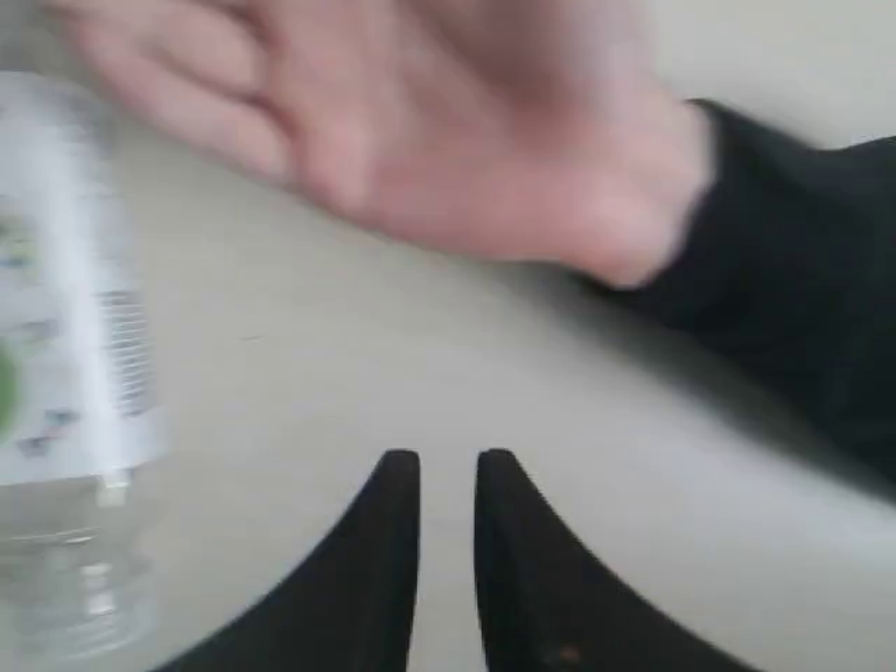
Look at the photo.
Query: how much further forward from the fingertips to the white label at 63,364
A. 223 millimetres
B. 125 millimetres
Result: B. 125 millimetres
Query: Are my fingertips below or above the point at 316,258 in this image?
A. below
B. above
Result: A. below
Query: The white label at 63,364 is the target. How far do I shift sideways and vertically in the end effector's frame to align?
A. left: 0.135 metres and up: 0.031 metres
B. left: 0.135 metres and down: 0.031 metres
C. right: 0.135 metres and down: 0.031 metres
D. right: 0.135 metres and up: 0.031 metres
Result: B. left: 0.135 metres and down: 0.031 metres
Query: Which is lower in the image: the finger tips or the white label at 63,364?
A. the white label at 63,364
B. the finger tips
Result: B. the finger tips
